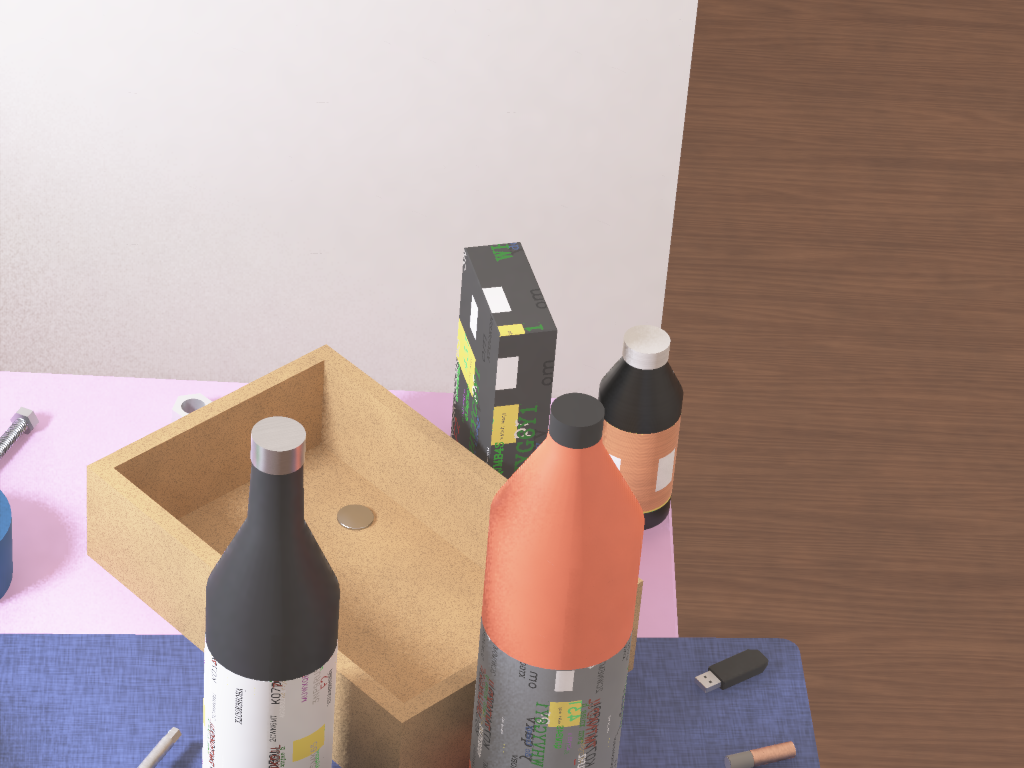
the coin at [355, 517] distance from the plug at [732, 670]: 0.3 meters
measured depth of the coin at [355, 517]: 2.5 meters
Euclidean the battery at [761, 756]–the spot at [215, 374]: 0.7 meters
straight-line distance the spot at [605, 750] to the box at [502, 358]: 0.3 meters
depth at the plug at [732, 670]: 2.4 meters
